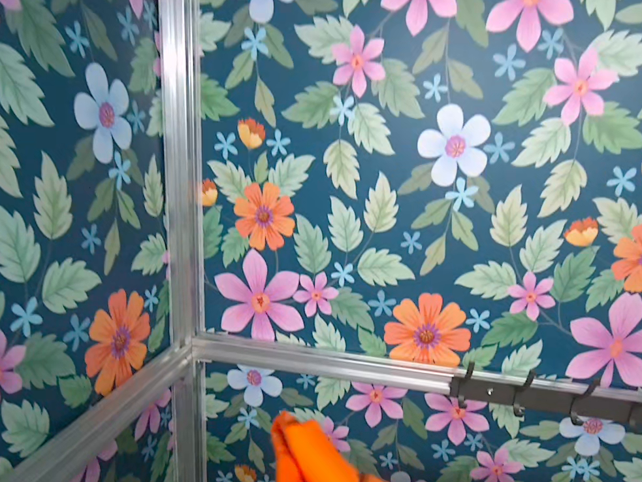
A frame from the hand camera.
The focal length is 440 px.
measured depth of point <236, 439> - 27.4 in
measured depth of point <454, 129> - 21.6 in
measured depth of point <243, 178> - 24.3 in
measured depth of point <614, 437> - 22.9 in
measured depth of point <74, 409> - 18.3 in
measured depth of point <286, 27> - 22.5 in
